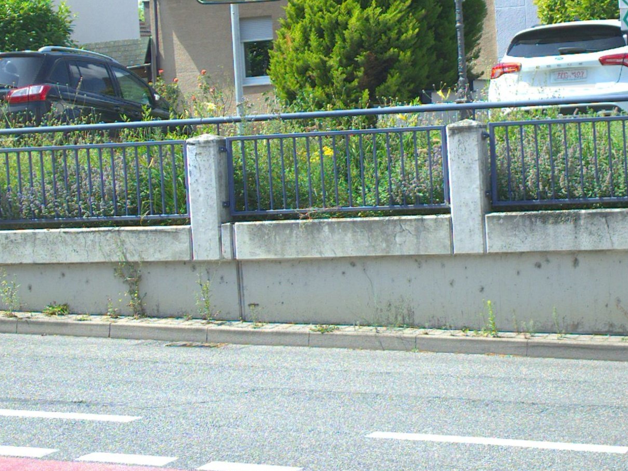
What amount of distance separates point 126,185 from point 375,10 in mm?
15012

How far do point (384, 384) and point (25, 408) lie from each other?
117 inches

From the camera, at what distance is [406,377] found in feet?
44.6

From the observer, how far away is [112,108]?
63.6ft

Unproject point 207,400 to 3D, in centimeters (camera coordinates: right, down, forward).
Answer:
(-71, 110, 1193)

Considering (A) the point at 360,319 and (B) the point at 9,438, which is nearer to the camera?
(B) the point at 9,438

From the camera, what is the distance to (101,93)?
63.3ft

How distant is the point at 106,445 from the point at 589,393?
166 inches

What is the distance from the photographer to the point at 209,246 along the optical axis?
16965mm

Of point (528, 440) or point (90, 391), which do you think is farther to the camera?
point (90, 391)

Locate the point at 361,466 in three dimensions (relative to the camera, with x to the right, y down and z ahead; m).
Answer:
(0.25, 1.21, 9.45)

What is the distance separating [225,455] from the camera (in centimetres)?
966

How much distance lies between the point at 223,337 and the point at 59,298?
2063mm

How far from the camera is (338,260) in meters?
16.6

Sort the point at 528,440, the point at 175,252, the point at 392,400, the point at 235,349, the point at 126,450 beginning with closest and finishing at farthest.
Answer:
the point at 126,450
the point at 528,440
the point at 392,400
the point at 235,349
the point at 175,252

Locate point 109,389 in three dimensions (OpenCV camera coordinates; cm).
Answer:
(-142, 107, 1240)

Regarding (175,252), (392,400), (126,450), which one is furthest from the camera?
(175,252)

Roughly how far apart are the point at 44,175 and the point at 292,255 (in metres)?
3.09

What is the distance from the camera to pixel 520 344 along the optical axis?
15.6m

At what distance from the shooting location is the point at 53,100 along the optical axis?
21.1 metres

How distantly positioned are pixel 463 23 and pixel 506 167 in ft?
57.7

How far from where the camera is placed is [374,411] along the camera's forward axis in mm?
11561

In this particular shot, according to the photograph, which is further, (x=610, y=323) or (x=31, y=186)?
(x=31, y=186)
